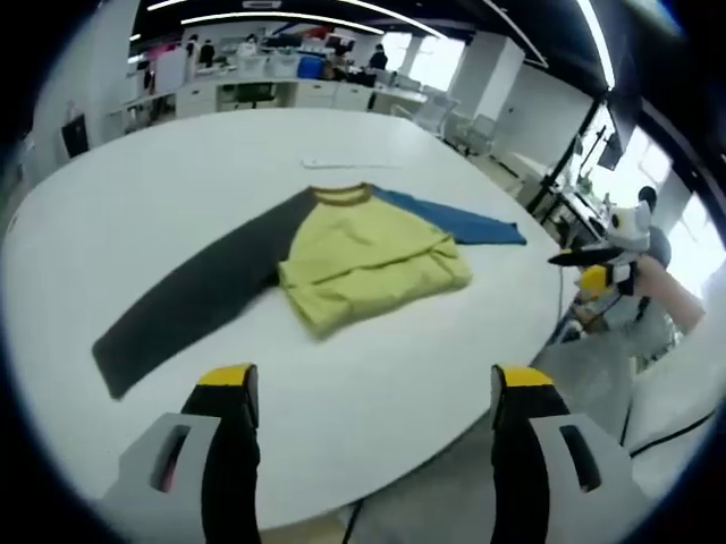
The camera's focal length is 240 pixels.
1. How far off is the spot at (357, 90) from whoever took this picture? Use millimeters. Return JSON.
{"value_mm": 1994}
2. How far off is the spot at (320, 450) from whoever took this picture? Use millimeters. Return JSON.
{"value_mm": 177}
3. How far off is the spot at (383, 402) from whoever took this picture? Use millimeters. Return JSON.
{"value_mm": 229}
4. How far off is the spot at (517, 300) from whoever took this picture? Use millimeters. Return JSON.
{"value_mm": 402}
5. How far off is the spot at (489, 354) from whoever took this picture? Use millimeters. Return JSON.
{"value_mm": 306}
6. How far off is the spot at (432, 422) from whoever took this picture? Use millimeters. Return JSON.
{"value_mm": 224}
